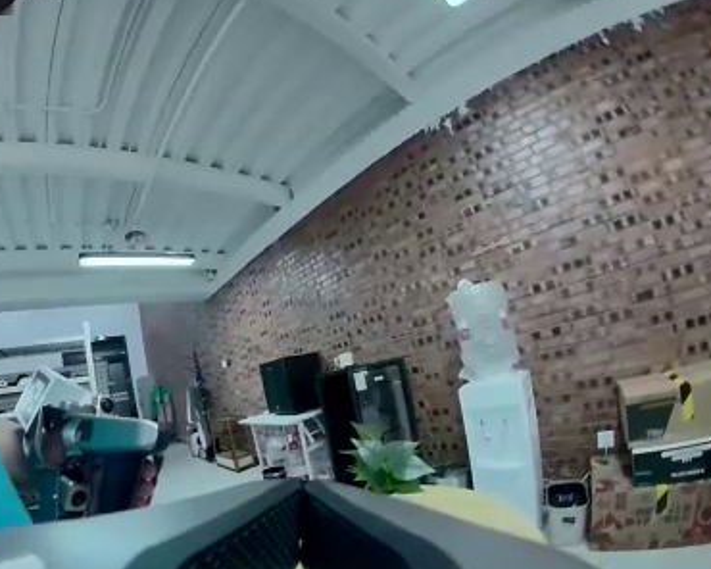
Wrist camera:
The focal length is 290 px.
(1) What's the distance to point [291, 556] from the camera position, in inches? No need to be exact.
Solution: 3
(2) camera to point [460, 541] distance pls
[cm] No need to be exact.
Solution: 6
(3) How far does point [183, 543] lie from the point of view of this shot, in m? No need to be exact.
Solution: 0.05
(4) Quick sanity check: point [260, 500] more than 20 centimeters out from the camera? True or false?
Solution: False.
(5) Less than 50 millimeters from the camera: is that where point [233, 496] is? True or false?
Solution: False.
